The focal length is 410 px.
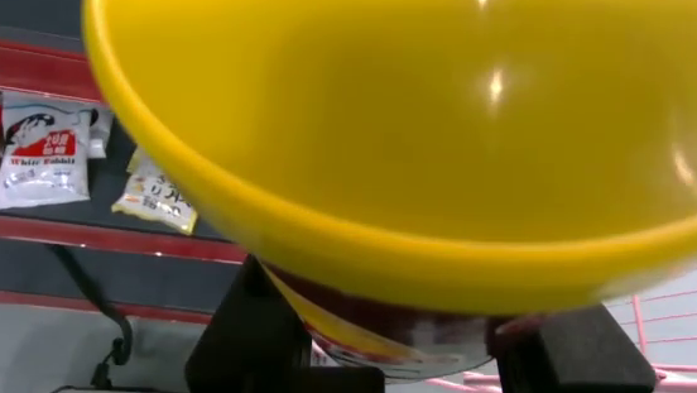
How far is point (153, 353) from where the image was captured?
107.8 centimetres

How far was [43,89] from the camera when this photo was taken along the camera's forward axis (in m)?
0.322

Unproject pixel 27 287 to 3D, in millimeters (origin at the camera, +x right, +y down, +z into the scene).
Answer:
(-759, 215, 1001)

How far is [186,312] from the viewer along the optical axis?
1028mm

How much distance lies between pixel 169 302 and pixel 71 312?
10.02 inches

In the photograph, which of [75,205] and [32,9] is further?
[75,205]

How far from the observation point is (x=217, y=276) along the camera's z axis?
1.055 metres

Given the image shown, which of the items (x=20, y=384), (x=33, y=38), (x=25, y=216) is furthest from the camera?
(x=20, y=384)

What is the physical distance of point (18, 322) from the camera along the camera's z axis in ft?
3.370

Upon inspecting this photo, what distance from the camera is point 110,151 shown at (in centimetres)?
72.0

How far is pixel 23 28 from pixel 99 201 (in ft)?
1.449

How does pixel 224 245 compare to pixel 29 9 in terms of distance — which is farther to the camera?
pixel 224 245

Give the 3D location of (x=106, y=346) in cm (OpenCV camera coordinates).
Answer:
(-59.2, 36.8, 103.4)

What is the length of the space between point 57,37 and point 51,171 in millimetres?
458

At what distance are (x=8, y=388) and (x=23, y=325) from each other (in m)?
0.138

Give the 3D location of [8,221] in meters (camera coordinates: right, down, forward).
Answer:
(-0.535, 0.039, 0.665)

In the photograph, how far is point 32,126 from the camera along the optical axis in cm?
67.5

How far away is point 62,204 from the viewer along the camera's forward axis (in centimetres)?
67.5

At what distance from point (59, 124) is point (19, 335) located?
647mm

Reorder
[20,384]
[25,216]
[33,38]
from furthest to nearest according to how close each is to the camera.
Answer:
[20,384]
[25,216]
[33,38]

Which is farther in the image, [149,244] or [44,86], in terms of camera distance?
[149,244]

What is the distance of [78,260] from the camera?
1.029 m

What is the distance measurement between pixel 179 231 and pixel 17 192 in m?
0.257
